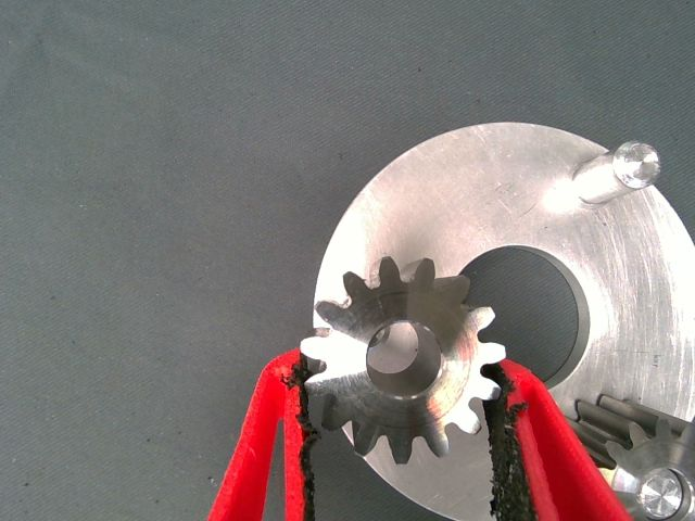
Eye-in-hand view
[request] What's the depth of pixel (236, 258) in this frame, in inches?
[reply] 5.4 in
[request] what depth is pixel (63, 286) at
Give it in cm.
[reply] 13.3 cm
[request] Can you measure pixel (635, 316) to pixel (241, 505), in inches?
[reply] 5.2 in
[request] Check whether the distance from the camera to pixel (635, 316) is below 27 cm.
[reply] yes
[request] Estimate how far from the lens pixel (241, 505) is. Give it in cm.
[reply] 6.4 cm
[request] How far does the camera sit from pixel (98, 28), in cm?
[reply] 13.9 cm
